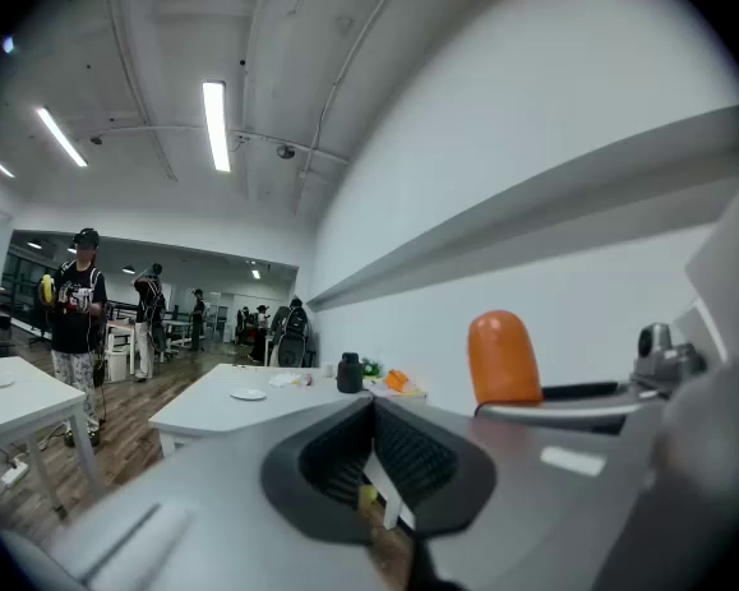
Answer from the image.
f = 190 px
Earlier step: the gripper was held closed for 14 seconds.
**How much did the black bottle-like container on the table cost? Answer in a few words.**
Can't tell from the photo.

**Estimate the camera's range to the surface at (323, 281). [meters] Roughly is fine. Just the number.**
2.06

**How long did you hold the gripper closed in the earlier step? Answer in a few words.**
14 seconds.

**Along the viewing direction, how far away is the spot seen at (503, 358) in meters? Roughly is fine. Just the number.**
0.11

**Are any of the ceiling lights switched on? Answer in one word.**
Yes

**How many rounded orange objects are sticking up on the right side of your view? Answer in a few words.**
Just one.

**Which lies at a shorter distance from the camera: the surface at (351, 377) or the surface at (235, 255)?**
surface at (351, 377)

